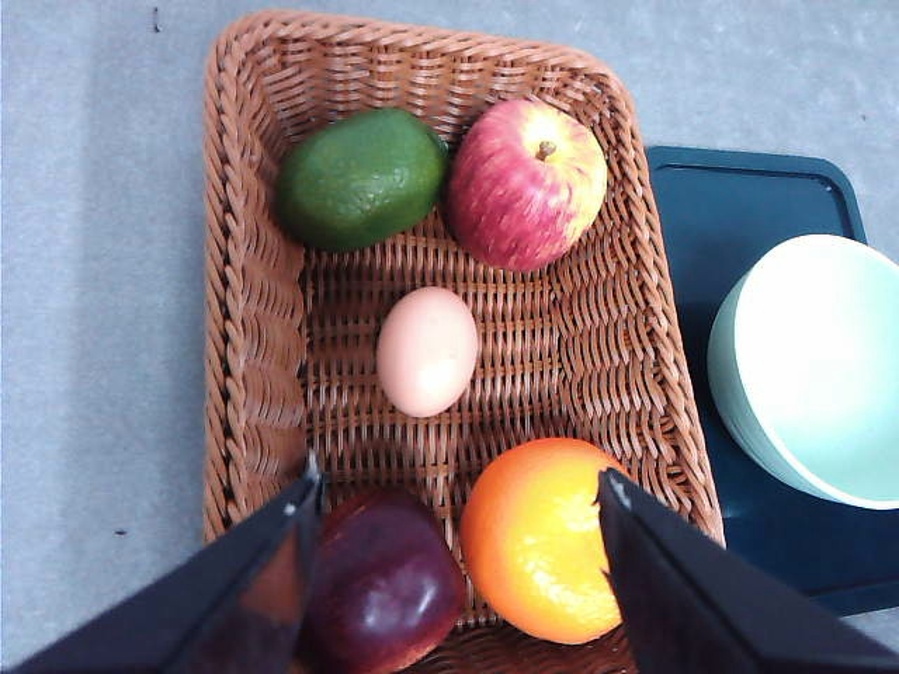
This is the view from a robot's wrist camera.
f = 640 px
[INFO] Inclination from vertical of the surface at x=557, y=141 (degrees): 75°
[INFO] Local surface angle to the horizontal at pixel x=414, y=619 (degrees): 24°
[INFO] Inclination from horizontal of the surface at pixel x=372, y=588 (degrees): 5°
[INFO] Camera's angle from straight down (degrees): 22°
